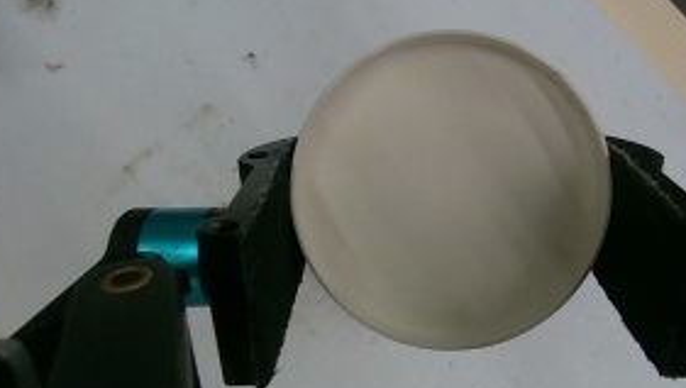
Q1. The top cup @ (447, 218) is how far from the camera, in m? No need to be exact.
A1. 0.10 meters from the camera.

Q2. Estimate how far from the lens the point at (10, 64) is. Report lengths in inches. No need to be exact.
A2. It's 16 inches away.

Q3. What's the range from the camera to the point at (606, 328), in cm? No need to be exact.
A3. That's 36 centimeters.

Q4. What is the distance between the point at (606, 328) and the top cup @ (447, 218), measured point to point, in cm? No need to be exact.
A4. Around 33 centimeters.

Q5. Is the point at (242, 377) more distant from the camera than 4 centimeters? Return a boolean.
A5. true

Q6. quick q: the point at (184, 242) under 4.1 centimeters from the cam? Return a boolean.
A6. false

